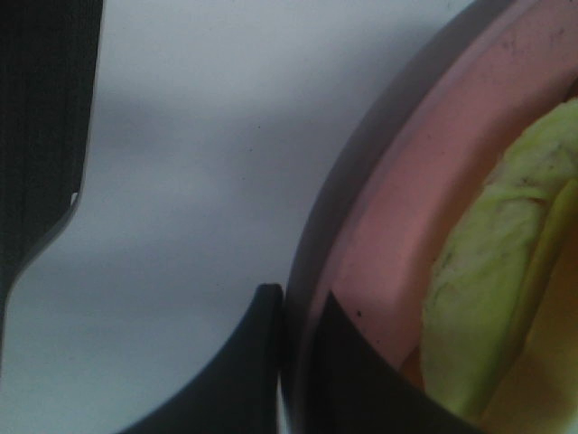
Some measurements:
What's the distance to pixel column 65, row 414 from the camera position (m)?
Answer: 0.244 m
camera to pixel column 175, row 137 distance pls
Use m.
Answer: 0.207 m
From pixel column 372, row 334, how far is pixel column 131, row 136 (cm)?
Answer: 13.7 cm
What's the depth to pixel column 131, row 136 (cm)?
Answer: 20.1 cm
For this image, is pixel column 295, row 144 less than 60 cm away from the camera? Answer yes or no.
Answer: yes
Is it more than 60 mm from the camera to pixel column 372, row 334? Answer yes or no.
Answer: yes
